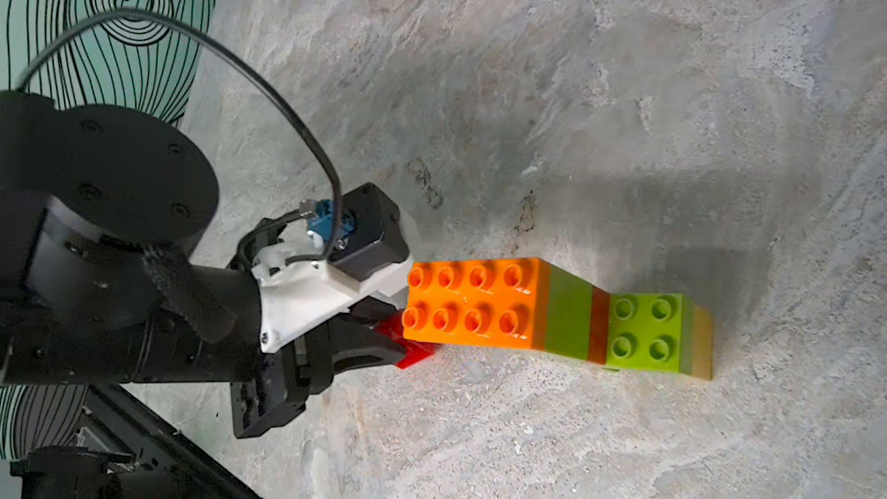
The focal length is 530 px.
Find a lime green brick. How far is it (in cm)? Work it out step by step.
Pixel: (658, 324)
Edges: (657, 370), (666, 294)
Size in the image = √((666 - 657)² + (370 - 294)²) = 77 px
Physical size ≈ 3.0 cm
Distance = focal length × physical size / size in the image = 530 × 3.0 / 77 = 20.6 cm
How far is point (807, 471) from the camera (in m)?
0.232
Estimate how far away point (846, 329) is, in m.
0.233
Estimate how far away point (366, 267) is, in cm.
25.2
